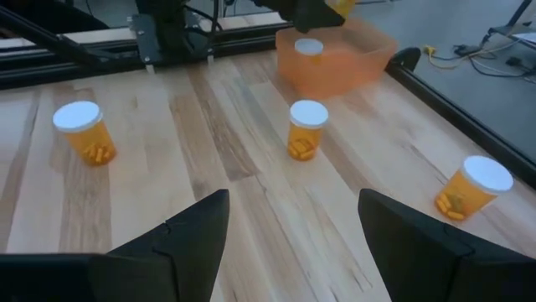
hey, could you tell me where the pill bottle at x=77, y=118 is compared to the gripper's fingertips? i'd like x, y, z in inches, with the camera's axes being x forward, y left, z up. [7.0, 8.5, 2.1]
